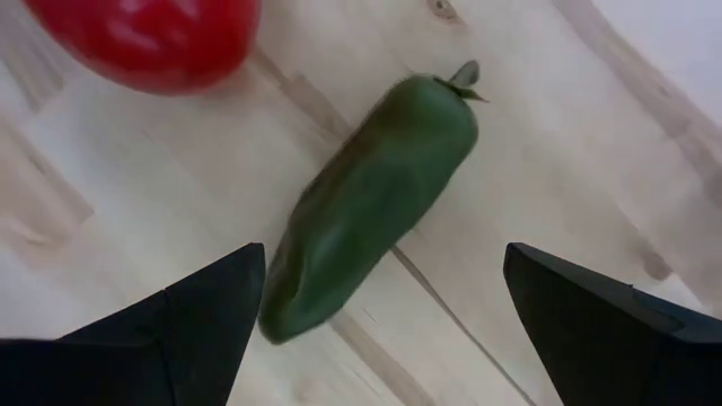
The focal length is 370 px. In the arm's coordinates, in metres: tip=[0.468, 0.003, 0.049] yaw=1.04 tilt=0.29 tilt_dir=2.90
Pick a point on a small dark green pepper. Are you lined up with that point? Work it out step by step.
Small dark green pepper: pixel (367, 203)
Spot straight below the gripper: (393, 247)
Error right in the picture ≈ -0.009 m
Error up in the picture ≈ 0.017 m
Picture right, in the arm's axes = (cos(yaw), sin(yaw)) = (cos(1.04), sin(1.04)) = (0.506, 0.862)
Picture up, in the arm's axes = (-sin(yaw), cos(yaw)) = (-0.862, 0.506)
Move = error right × picture right + error up × picture up = -0.009 × (0.506, 0.862) + 0.017 × (-0.862, 0.506) = (-0.019, 0.001) m
Goal = tip + move = (0.468, 0.003) + (-0.019, 0.001) = (0.449, 0.004) m
Length of the move = √((-0.019)² + 0.001²) = 0.019 m
Lined up (within 0.02 m)? 0.019 < 0.02, so yes
